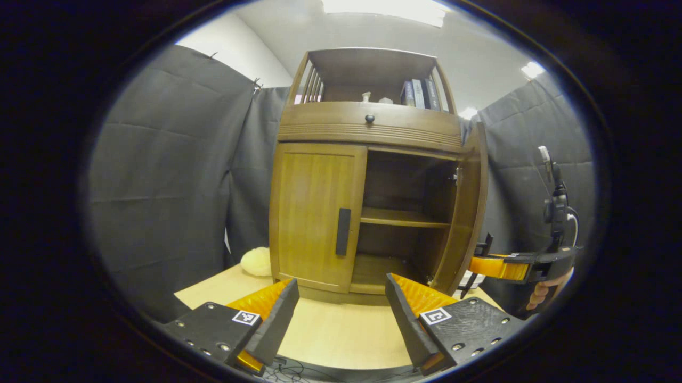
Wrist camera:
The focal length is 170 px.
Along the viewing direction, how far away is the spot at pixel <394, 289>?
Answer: 0.116m
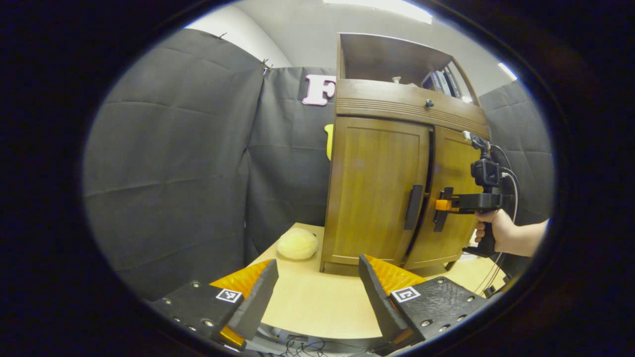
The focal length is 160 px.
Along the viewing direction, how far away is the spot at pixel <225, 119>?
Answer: 0.791m
